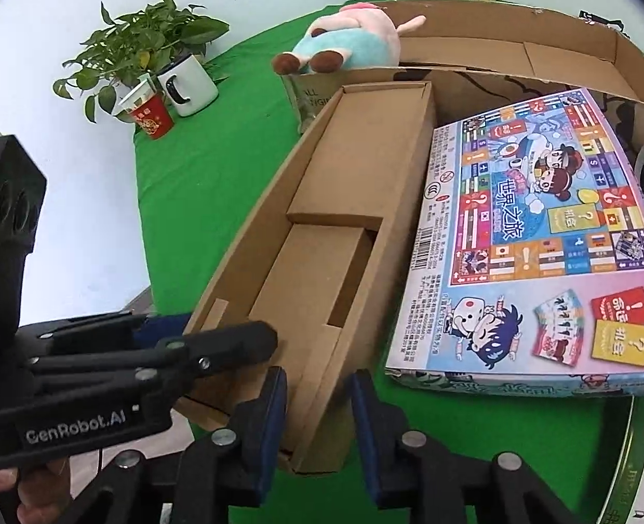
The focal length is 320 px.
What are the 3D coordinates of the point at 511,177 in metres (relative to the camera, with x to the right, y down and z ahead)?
(0.100, -0.047, 0.143)

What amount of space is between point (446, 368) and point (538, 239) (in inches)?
2.79

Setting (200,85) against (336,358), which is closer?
(336,358)

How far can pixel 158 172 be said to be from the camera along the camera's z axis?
0.408m

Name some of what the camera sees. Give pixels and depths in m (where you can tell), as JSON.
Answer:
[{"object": "green table", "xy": [191, 203], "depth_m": 0.318}, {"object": "plush toy", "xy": [346, 44], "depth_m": 0.237}, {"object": "long narrow box", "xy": [315, 255], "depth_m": 0.162}, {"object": "big open box", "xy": [548, 44]}, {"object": "colourful board game", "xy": [538, 244], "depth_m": 0.117}]

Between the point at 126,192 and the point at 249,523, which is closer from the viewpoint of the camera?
the point at 249,523

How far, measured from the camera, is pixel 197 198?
0.319 metres

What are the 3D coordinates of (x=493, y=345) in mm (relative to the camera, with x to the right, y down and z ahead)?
(68, 32, 110)

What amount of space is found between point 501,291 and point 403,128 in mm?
119

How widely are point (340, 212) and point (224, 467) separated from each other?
130 millimetres

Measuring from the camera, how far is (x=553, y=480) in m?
0.096

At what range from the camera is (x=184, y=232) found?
29.1 centimetres

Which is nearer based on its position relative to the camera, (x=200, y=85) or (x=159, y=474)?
(x=159, y=474)

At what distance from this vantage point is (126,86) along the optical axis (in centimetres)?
57.8

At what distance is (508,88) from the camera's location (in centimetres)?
17.9

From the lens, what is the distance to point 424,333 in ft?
0.433

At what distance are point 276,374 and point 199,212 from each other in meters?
0.242

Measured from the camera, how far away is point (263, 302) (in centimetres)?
15.8
